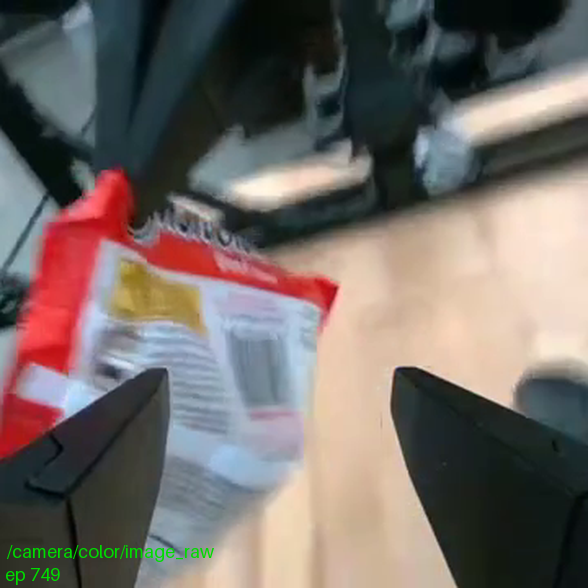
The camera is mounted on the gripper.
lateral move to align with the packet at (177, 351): Left by 0.9 inches
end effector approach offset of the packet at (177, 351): 0.7 inches
